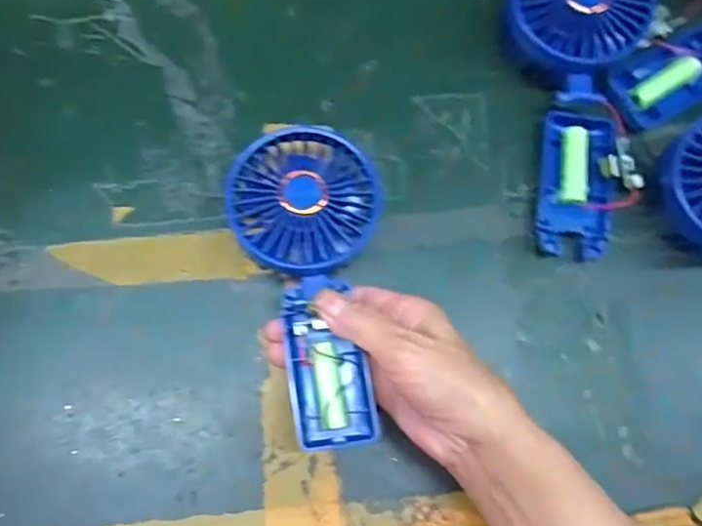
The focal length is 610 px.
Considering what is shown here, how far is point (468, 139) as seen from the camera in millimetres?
421

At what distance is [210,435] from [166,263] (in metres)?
0.11

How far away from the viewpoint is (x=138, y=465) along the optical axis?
34.8 cm

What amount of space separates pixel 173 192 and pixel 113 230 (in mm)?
45

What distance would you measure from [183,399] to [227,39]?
0.24 m

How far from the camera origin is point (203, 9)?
42.4 centimetres

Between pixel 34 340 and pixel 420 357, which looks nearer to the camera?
pixel 420 357

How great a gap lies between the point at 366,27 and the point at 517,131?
0.12m

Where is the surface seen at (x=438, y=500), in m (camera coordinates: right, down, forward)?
(0.051, 0.142, 0.361)

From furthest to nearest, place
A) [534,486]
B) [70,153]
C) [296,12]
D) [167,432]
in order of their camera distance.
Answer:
1. [296,12]
2. [70,153]
3. [167,432]
4. [534,486]

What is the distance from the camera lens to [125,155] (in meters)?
0.39

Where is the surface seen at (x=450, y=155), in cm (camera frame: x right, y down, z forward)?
(6.2, -6.8, 41.1)

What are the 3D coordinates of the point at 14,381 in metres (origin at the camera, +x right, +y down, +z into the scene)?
(-0.204, 0.071, 0.348)

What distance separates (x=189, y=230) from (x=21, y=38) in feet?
0.56

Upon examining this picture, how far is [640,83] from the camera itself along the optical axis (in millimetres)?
432

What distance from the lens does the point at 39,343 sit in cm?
35.5

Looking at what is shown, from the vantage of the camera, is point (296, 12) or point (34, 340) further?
point (296, 12)

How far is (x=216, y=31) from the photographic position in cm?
42.2

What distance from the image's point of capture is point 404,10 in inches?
16.94

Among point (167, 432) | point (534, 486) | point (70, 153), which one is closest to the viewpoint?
point (534, 486)

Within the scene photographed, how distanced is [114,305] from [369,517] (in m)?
0.20

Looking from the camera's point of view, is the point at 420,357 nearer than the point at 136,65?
Yes

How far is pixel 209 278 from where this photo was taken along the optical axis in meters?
0.38
